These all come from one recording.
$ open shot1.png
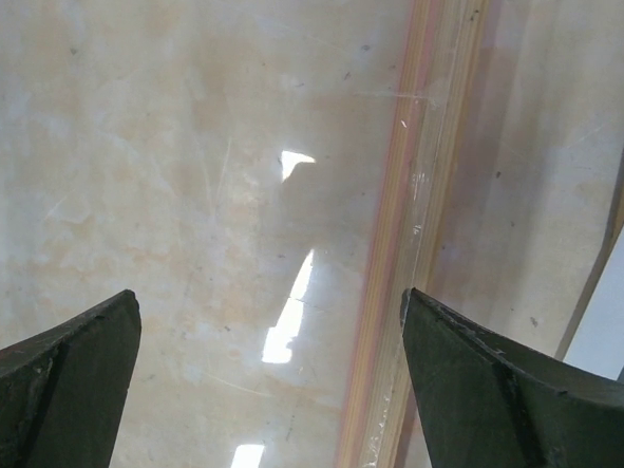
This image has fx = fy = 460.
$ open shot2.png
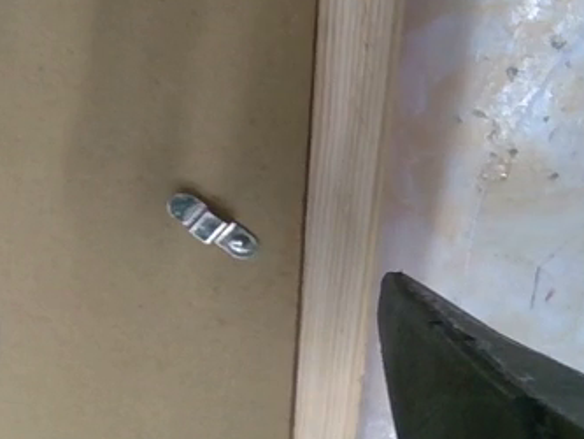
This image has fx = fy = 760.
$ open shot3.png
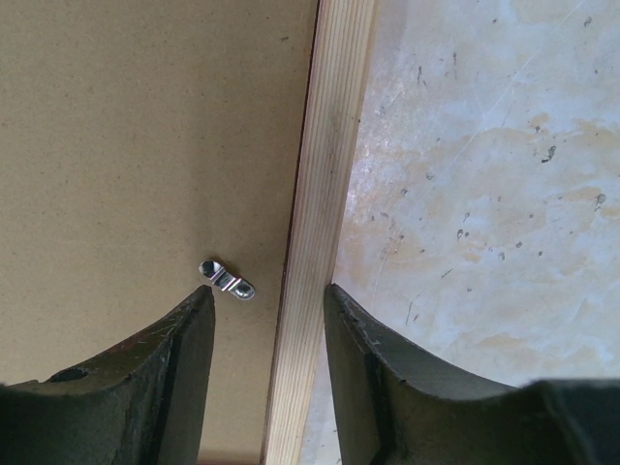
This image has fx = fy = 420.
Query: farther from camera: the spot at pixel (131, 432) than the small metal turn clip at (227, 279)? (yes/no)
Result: No.
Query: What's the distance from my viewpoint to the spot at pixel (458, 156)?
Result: 152 mm.
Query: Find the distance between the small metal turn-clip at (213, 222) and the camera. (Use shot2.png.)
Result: 185 mm.
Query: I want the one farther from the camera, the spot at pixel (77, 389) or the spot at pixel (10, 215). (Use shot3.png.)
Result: The spot at pixel (10, 215).
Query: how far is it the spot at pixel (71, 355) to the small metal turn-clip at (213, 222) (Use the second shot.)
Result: 64 mm.
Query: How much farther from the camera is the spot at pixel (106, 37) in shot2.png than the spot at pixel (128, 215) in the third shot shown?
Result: 22 mm.
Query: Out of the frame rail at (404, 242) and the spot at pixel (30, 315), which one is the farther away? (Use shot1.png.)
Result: The spot at pixel (30, 315).
